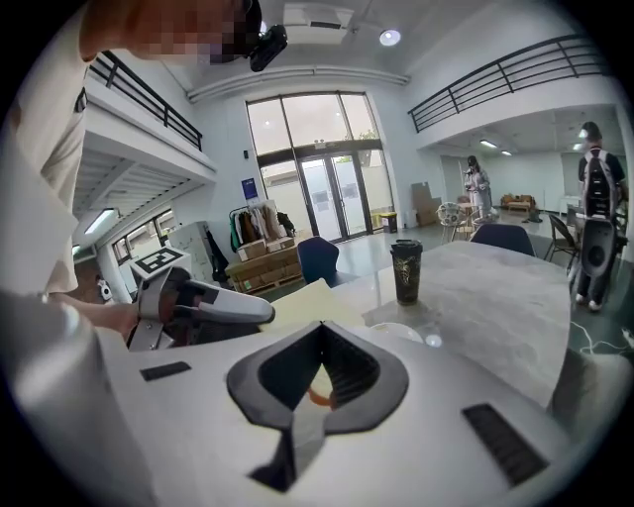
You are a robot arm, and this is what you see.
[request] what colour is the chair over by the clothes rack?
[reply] it's dark blue.
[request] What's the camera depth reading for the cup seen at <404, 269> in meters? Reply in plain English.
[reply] That's 0.37 metres.
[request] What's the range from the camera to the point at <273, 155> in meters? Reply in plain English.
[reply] The point at <273, 155> sits about 3.16 metres away.
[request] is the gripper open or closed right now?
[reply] it looks partly open, with the tips together
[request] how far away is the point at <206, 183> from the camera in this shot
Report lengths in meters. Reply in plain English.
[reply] It's about 2.68 metres away.
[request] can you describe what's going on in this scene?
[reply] it's a bright, high-ceilinged room with tall glass doors, a clothes rack and railings along an upper level. a marble-look table is in front of the camera, and a person on the left has a gripper-like device at their hand. two more people are standing further back on the right.
